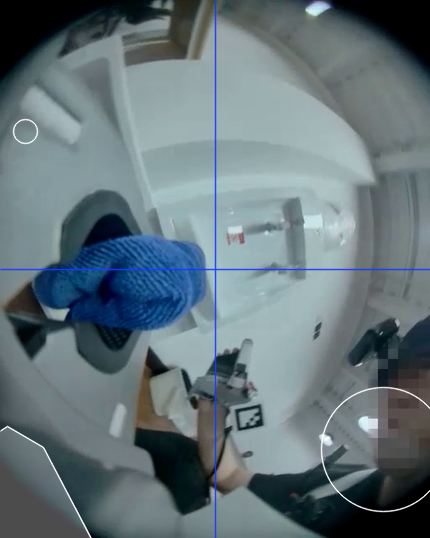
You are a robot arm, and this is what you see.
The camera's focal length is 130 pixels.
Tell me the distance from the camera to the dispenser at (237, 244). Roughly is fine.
Estimated at 291 millimetres.

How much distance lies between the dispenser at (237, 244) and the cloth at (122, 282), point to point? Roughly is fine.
About 265 millimetres apart.

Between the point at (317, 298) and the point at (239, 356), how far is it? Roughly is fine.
It comes to 998 millimetres.

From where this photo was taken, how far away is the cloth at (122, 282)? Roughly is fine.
Looks like 56 millimetres.

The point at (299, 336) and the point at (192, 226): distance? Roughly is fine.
Close to 1233 millimetres.

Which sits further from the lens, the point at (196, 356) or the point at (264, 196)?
The point at (196, 356), it's more distant.

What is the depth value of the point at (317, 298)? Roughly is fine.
Maybe 866 millimetres.

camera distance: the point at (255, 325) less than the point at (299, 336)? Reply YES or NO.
YES

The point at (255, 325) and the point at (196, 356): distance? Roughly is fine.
Estimated: 412 millimetres.

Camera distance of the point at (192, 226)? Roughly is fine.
Estimated at 210 millimetres.

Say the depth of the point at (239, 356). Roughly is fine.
Roughly 243 millimetres.

